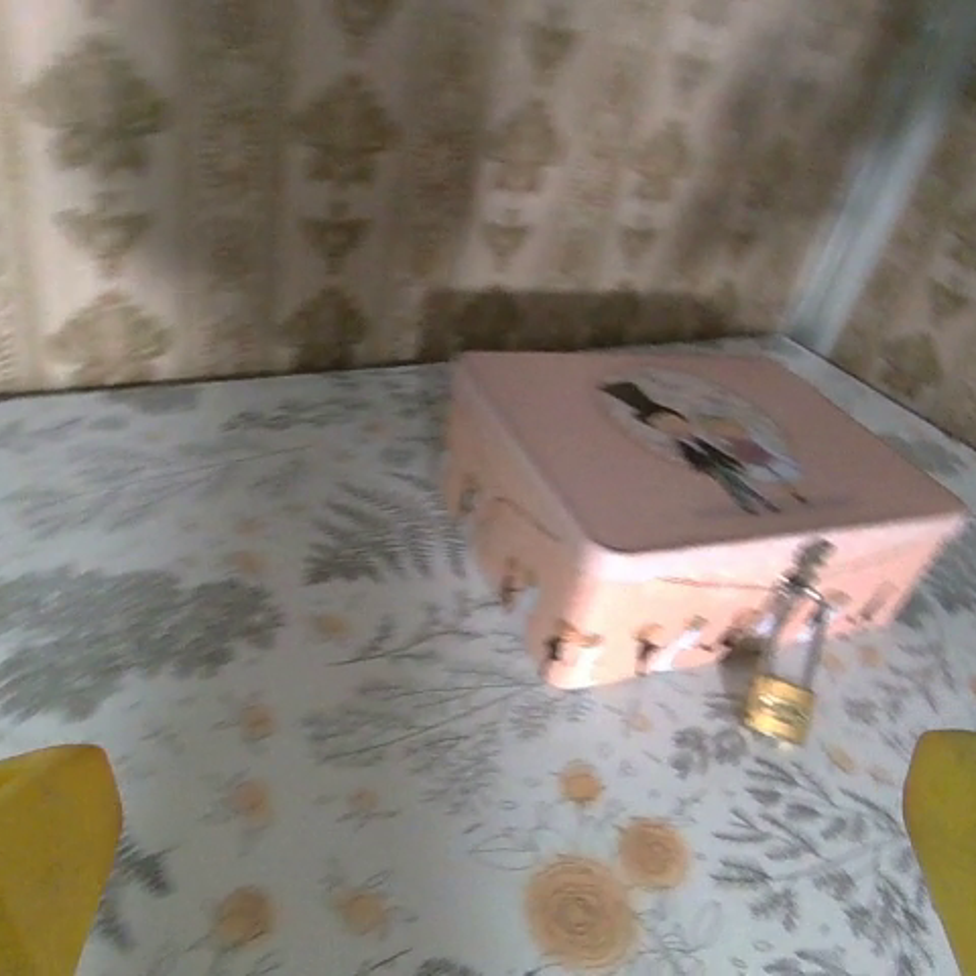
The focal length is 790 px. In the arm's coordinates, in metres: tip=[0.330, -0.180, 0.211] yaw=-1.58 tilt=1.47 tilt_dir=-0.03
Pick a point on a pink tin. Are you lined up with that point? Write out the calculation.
Pink tin: at (694, 478)
Spot straight below the gripper: below the image
Offset right in the image ≈ 0.118 m
Offset up in the image ≈ 0.270 m
Image right, in the arm's axes = (cos(yaw), sin(yaw)) = (cos(-1.58), sin(-1.58)) = (-0.009, -1.000)
Image up, in the arm's axes = (-sin(yaw), cos(yaw)) = (1.000, -0.009)
Move = offset right * image right + offset up * image up = 0.118 * (-0.009, -1.000) + 0.270 * (1.000, -0.009) = (0.269, -0.120) m
Target = tip + move = (0.330, -0.180) + (0.269, -0.120) = (0.599, -0.300) m
Length of the move = sqrt(0.269^2 + (-0.120)^2) = 0.295 m
Lined up (within 0.02 m)? 0.295 >= 0.02, so no
